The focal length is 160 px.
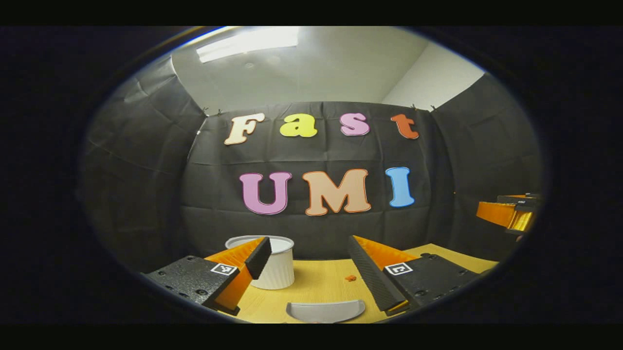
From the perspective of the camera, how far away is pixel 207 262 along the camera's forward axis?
6.6 cm

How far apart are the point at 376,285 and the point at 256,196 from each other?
632 mm

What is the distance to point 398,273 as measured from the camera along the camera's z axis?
0.06 metres

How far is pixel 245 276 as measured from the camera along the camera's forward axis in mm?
78

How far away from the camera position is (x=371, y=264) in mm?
82

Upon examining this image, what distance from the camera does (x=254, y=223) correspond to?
608mm

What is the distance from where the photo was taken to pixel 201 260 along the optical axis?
66mm

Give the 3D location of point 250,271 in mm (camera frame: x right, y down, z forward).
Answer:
(-45, 81, 87)

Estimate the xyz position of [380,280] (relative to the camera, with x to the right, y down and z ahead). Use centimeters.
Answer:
(3.9, 6.6, 6.1)

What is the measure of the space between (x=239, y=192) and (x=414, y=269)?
694 mm

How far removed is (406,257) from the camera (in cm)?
8.3

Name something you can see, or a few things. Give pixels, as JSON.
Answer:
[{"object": "white ribbed garbage bin", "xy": [276, 265]}, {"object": "dustpan", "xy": [325, 310]}, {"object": "wooden tabletop", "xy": [321, 287]}]

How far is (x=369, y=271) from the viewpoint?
3.15 inches
